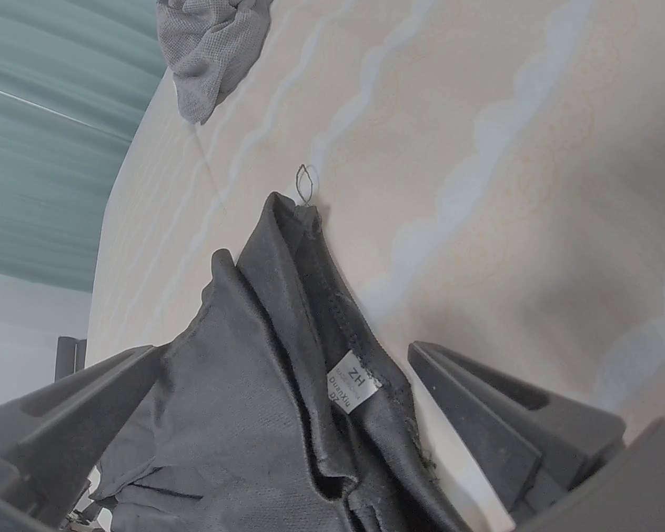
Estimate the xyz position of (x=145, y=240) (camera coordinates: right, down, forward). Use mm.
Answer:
(-281, -31, 353)

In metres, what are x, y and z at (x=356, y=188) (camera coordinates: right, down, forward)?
(0.012, -0.035, 0.124)

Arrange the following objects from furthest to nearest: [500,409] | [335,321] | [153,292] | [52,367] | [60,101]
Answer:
[52,367], [60,101], [153,292], [335,321], [500,409]

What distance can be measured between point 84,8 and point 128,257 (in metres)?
1.349

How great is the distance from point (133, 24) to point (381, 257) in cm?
159.3

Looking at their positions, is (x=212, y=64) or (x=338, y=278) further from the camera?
(x=212, y=64)

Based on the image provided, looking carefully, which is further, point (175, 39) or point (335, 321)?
point (175, 39)

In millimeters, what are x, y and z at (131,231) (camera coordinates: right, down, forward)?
(-396, -55, 446)

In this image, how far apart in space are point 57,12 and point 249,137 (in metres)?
1.554

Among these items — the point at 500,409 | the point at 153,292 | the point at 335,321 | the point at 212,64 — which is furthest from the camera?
the point at 153,292

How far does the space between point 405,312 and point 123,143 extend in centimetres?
178.1

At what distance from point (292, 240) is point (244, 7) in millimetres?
277

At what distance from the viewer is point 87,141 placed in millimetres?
1047

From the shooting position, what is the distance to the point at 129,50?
0.830 metres

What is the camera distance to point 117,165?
1.256 meters

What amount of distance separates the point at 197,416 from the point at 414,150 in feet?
0.620

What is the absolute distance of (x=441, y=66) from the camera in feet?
0.327

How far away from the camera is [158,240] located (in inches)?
12.03

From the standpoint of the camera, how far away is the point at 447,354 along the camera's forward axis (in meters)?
0.086

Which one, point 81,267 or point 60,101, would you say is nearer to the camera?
point 60,101

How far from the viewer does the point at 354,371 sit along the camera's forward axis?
11.1cm

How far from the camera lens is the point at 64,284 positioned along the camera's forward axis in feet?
5.625

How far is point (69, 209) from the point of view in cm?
128.6
